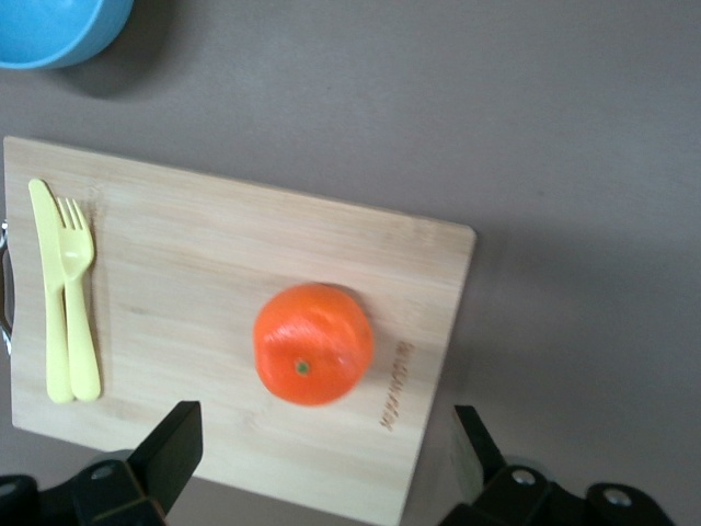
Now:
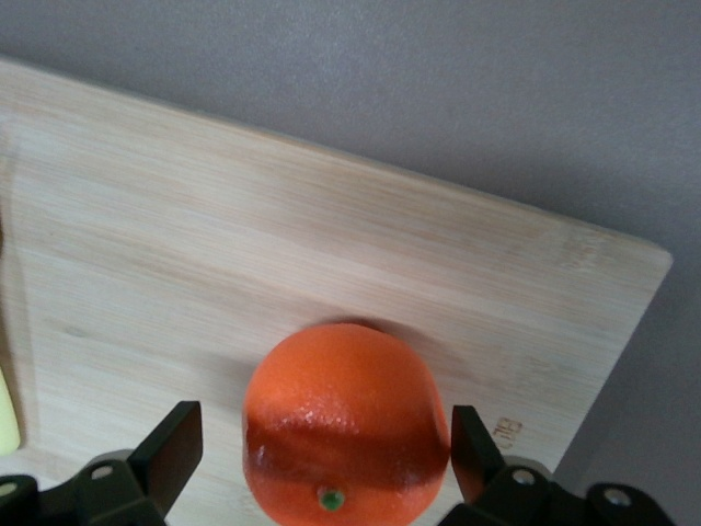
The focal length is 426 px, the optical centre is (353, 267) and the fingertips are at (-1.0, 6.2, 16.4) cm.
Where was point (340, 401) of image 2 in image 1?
[304, 319]
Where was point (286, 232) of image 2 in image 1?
[262, 237]
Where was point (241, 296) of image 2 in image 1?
[238, 277]
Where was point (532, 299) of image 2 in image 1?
[403, 264]
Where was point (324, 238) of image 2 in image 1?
[283, 238]
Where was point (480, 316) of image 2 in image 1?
[375, 276]
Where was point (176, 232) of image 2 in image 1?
[199, 242]
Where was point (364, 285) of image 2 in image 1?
[307, 264]
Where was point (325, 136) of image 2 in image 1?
[280, 181]
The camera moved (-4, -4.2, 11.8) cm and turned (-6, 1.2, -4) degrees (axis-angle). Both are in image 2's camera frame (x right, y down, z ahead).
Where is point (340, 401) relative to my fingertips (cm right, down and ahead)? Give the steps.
Same point in image 1: (304, 319)
Lens distortion: small
Without the rotation = (304, 319) rotated by (6, -1.2, 4) degrees = (293, 270)
Parallax in y = 270 - 401 = -131 px
Pixels from centre = 270 - 267 = 3 px
Depth = (focal length × move down - pixels from centre × move ahead) / parallax = (426 × (-4.2) - 3 × 11.8) / (-131) = (-1789.2 - 35.4) / (-131) = -1824.6 / (-131) = 13.9 cm
Right of the camera = (x - centre x) × depth / focal length = (340 - 353) × 13.9 / 426 = -0.4 cm
Down from the camera = (y - centre y) × depth / focal length = (401 - 267) × 13.9 / 426 = 4.4 cm
From the fingertips = (right, down, depth) - fingertips = (-0.4, 4.4, 13.9) - (-1.0, 6.2, 16.4) = (0.6, -1.8, -2.5) cm
Between the fingers? no
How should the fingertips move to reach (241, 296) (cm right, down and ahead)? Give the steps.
Same point in image 1: (238, 277)
Lens distortion: small
Without the rotation = (238, 277) rotated by (6, -1.2, 4) degrees = (229, 224)
Parallax in y = 224 - 296 = -72 px
Pixels from centre = 224 - 267 = -43 px
Depth = (focal length × move down - pixels from centre × move ahead) / parallax = (426 × (-4.2) - (-43) × 11.8) / (-72) = (-1789.2 - (-507.4)) / (-72) = -1281.8 / (-72) = 17.8 cm
Right of the camera = (x - centre x) × depth / focal length = (241 - 353) × 17.8 / 426 = -4.7 cm
Down from the camera = (y - centre y) × depth / focal length = (296 - 267) × 17.8 / 426 = 1.2 cm
From the fingertips = (right, down, depth) - fingertips = (-4.7, 1.2, 17.8) - (-1.0, 6.2, 16.4) = (-3.7, -5.0, 1.4) cm
Between the fingers? no
